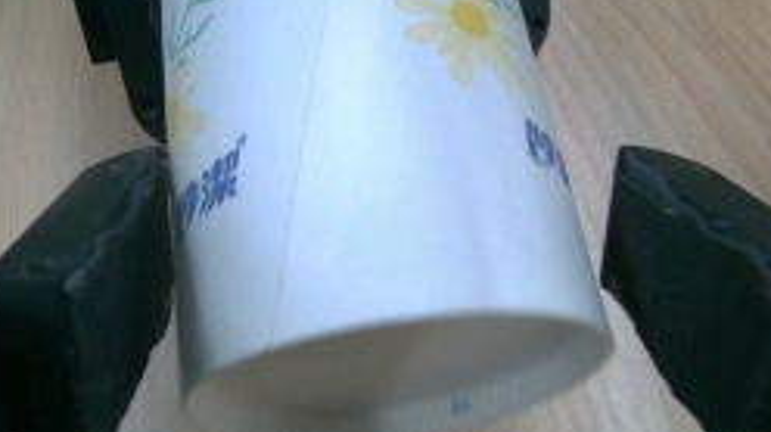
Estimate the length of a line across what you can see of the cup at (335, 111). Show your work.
Real size ≈ 5.0 cm
Edges: (166, 123), (544, 97)
Apparent size = √((544 − 166)² + (123 − 97)²) = 379 px
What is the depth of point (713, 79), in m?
0.203
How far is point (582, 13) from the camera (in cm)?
22.4
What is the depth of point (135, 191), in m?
0.079
